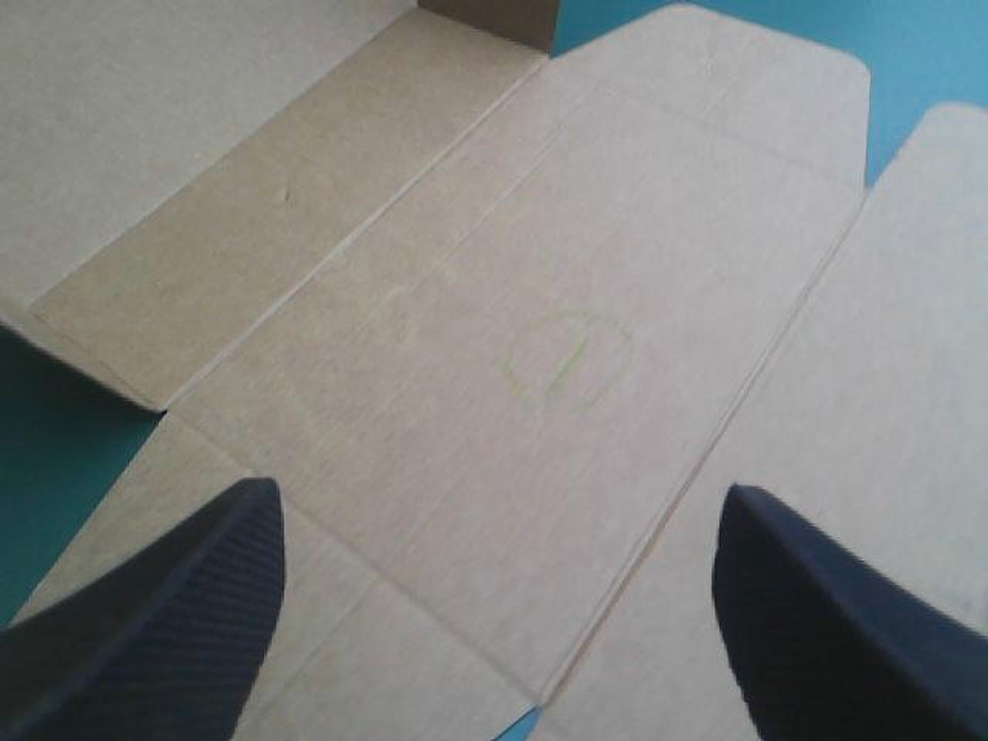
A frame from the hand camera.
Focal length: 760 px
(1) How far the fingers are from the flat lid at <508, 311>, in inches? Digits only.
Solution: 8.4
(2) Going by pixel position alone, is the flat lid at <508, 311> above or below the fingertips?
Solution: above
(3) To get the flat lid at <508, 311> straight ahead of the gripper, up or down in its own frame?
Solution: down
